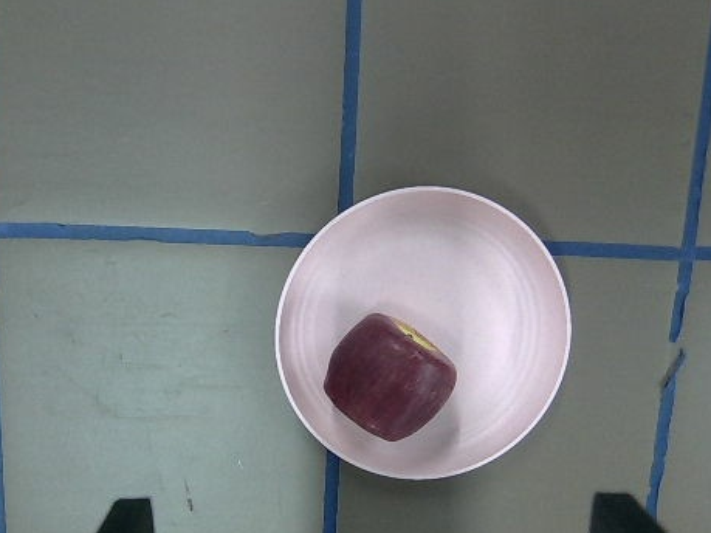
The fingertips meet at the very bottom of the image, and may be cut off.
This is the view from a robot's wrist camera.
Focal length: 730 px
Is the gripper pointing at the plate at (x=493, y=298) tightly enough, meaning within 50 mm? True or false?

False.

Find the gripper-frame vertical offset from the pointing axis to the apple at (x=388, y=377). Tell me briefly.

The gripper should go 39 mm down.

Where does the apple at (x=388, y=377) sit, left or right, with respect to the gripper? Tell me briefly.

Looks like right.

